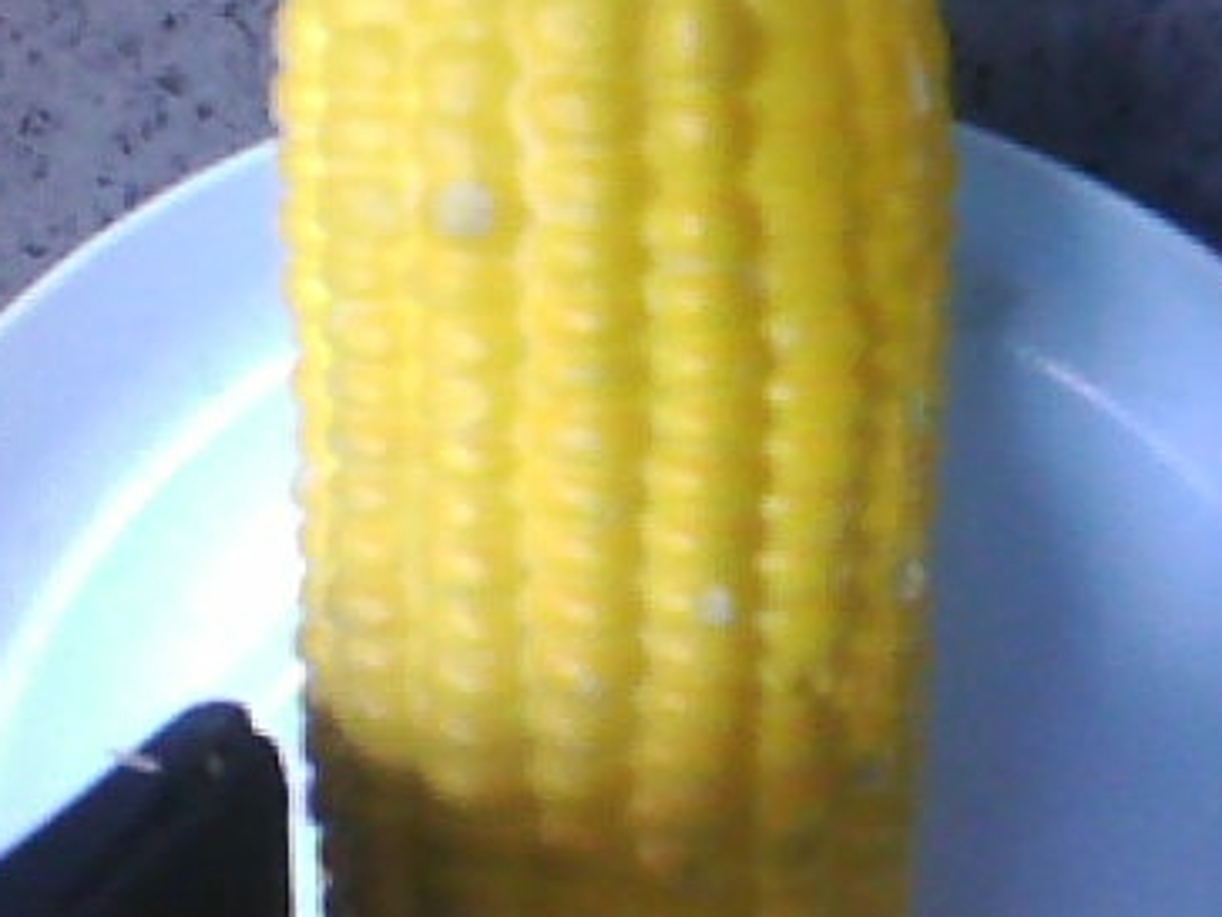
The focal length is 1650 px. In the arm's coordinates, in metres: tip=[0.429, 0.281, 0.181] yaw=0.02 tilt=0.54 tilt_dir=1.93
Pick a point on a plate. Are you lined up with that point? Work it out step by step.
Plate: at (58, 562)
Spot straight below the gripper: (793, 811)
Gap right in the image ≈ -0.085 m
Gap up in the image ≈ 0.021 m
Image right, in the arm's axes = (cos(yaw), sin(yaw)) = (cos(0.02), sin(0.02)) = (1.000, 0.020)
Image up, in the arm's axes = (-sin(yaw), cos(yaw)) = (-0.020, 1.000)
Move = gap right × image right + gap up × image up = -0.085 × (1.000, 0.020) + 0.021 × (-0.020, 1.000) = (-0.085, 0.019) m
Goal = tip + move = (0.429, 0.281) + (-0.085, 0.019) = (0.344, 0.300) m
Distance to move = √((-0.085)² + 0.019²) = 0.087 m
Lined up (within 0.02 m)? 0.087 ≥ 0.02, so no
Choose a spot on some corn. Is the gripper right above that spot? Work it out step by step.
Corn: at (616, 68)
Spot straight below the gripper: (793, 811)
Gap right in the image ≈ -0.007 m
Gap up in the image ≈ 0.049 m
Image right, in the arm's axes = (cos(yaw), sin(yaw)) = (cos(0.02), sin(0.02)) = (1.000, 0.020)
Image up, in the arm's axes = (-sin(yaw), cos(yaw)) = (-0.020, 1.000)
Move = gap right × image right + gap up × image up = -0.007 × (1.000, 0.020) + 0.049 × (-0.020, 1.000) = (-0.008, 0.049) m
Goal = tip + move = (0.429, 0.281) + (-0.008, 0.049) = (0.421, 0.330) m
Distance to move = √((-0.008)² + 0.049²) = 0.050 m
Lined up (within 0.02 m)? 0.050 ≥ 0.02, so no
